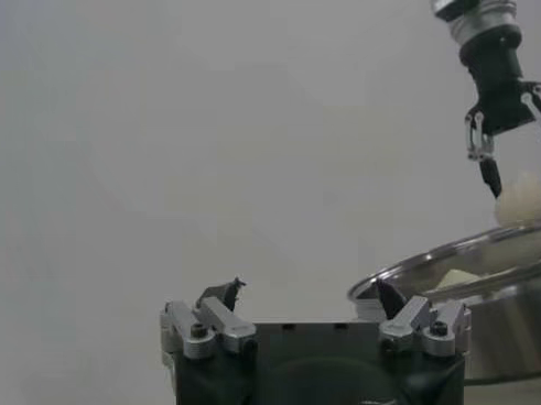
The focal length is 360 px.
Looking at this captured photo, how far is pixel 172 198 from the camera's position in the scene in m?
0.701

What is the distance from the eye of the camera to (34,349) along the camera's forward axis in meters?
0.618

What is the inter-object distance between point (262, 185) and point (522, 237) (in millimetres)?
454

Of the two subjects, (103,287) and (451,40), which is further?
(451,40)

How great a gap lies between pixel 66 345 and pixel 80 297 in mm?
80

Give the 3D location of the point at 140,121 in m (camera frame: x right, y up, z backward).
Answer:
(-0.252, 0.157, -0.717)

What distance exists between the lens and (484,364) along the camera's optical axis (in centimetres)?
23.4

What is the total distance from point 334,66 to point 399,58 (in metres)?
0.165

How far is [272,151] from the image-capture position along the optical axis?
2.462 feet

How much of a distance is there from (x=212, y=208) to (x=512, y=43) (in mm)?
535

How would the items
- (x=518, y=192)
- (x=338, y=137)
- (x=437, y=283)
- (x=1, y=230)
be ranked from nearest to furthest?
1. (x=518, y=192)
2. (x=437, y=283)
3. (x=1, y=230)
4. (x=338, y=137)

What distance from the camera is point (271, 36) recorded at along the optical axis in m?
0.798

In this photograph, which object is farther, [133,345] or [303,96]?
[303,96]

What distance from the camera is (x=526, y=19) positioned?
91.6 centimetres

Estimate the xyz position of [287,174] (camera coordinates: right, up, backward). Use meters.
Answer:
(0.035, 0.057, -0.746)

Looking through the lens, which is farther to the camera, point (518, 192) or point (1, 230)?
point (1, 230)

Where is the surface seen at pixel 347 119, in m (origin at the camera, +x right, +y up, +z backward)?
(0.170, 0.182, -0.788)

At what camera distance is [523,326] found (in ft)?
0.743

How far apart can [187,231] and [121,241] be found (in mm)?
118

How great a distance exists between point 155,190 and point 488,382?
0.607 metres

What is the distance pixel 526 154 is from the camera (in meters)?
0.839

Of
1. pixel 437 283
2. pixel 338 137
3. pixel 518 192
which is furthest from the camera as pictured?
pixel 338 137

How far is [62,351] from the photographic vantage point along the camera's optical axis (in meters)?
0.625
